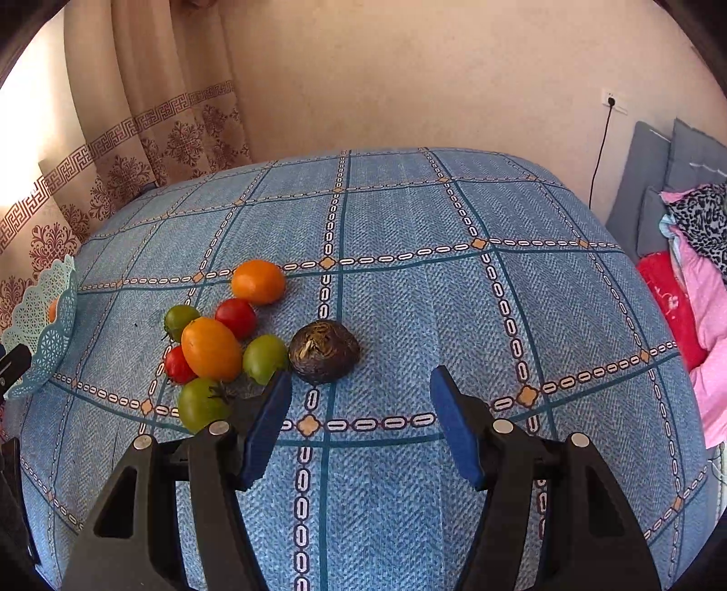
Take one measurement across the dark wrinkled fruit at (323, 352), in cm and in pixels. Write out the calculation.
True span ~ 3.5 cm
Edges: (306, 325), (339, 378)
Span in pixels = sqrt((339 - 306)**2 + (378 - 325)**2) = 62 px
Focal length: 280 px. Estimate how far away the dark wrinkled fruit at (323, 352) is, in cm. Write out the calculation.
Depth = focal length * true span / span in pixels = 280 * 3.5 / 62 = 15.8 cm
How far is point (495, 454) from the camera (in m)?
0.066
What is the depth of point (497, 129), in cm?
81.0
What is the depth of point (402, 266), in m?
0.217
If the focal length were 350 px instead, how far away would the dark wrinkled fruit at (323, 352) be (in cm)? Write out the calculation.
Depth = focal length * true span / span in pixels = 350 * 3.5 / 62 = 19.8 cm
